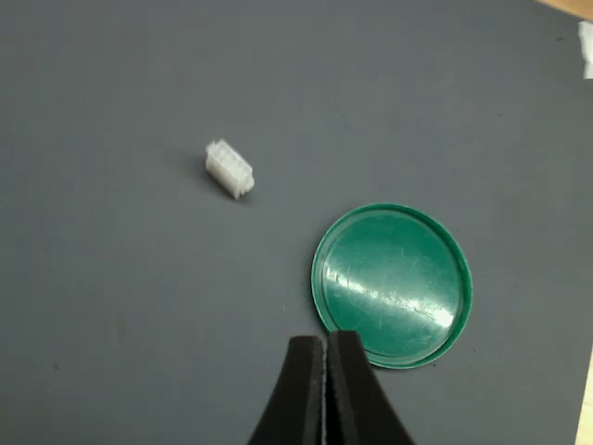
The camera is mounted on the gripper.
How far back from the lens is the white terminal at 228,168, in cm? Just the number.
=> 28.2
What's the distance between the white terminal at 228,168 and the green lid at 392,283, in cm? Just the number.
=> 10.4
